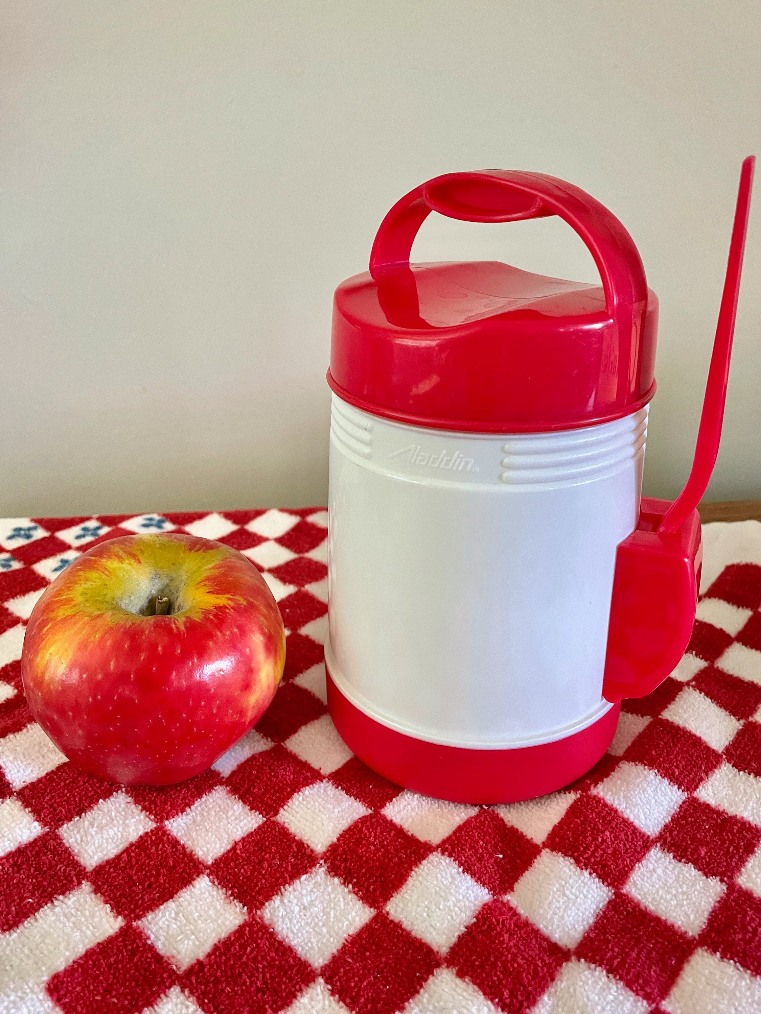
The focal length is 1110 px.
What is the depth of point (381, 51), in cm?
48.5
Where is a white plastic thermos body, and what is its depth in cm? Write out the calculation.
Pixel: (475, 574)
Endpoints: (438, 741), (508, 434)
Span in pixels = sqrt((508 - 438)**2 + (741 - 434)**2) = 315 px
Real span ~ 9.6 cm
Distance = focal length * real span / span in pixels = 1110 * 9.6 / 315 = 33.8 cm
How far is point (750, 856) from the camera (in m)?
0.344
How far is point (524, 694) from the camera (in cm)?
34.8
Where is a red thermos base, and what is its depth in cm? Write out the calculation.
Pixel: (470, 764)
Endpoints: (344, 741), (594, 766)
Span in pixels = sqrt((594 - 344)**2 + (766 - 741)**2) = 251 px
Real span ~ 8.2 cm
Distance = focal length * real span / span in pixels = 1110 * 8.2 / 251 = 36.3 cm
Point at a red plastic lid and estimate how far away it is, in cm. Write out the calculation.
Pixel: (495, 318)
Endpoints: (334, 321), (656, 315)
Span in pixels = sqrt((656 - 334)**2 + (321 - 315)**2) = 322 px
Real span ~ 9.3 cm
Distance = focal length * real span / span in pixels = 1110 * 9.3 / 322 = 32.1 cm
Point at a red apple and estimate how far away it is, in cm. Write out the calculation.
Pixel: (153, 657)
Endpoints: (42, 726), (265, 584)
Span in pixels = sqrt((265 - 42)**2 + (726 - 584)**2) = 264 px
Real span ~ 8.3 cm
Distance = focal length * real span / span in pixels = 1110 * 8.3 / 264 = 34.9 cm
